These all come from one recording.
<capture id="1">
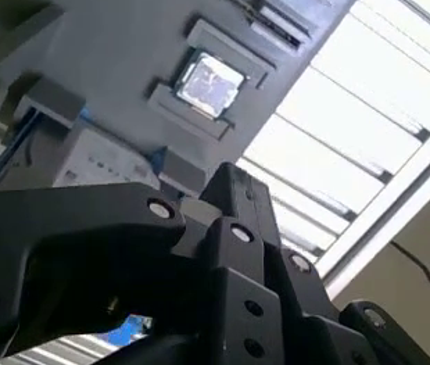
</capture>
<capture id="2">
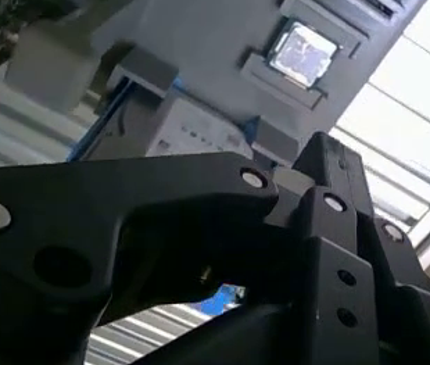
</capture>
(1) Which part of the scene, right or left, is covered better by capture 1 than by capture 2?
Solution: right
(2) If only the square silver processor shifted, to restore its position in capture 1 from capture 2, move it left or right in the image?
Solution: left
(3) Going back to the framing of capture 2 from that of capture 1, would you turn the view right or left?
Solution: left
